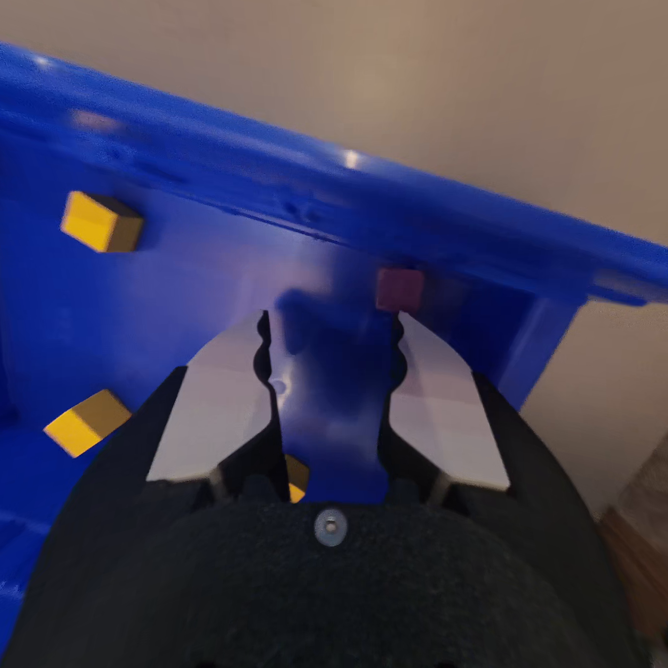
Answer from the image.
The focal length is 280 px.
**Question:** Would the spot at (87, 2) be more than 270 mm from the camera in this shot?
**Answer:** No.

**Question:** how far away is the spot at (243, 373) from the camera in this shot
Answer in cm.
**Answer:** 8.7 cm.

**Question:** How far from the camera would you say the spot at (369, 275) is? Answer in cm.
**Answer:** 14.9 cm.

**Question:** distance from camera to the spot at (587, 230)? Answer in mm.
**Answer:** 47 mm.

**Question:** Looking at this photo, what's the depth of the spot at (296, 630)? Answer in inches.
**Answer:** 1.5 in.

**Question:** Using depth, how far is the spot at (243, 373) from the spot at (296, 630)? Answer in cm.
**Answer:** 6.1 cm.

